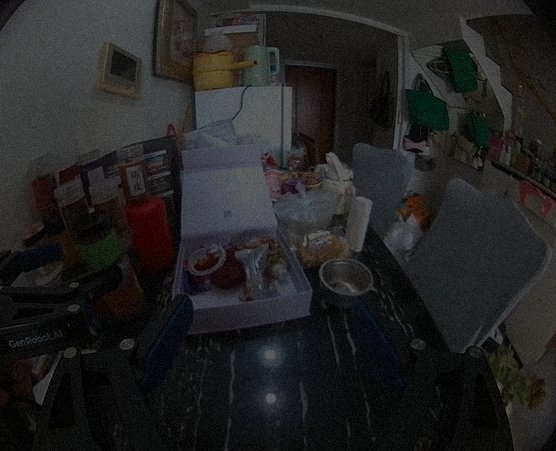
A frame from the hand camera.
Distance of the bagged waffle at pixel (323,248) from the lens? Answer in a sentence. I'd say 464 millimetres.
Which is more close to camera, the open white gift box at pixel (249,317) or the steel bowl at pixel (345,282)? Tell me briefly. The open white gift box, I think.
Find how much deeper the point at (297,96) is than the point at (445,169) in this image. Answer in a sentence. It's 1685 millimetres deeper.
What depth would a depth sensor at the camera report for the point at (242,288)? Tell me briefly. Around 417 millimetres.
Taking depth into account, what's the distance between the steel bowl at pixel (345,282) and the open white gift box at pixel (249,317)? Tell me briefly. Around 206 millimetres.
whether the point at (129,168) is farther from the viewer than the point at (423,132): No.
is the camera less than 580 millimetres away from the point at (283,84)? No.
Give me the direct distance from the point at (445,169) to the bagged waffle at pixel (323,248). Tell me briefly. Best guess: 2238 millimetres.
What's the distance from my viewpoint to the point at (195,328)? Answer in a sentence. It's about 316 millimetres away.
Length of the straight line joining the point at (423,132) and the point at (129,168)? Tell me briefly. 2163 millimetres or so.
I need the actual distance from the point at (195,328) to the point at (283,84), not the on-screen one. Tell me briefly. Around 1200 millimetres, point to point.
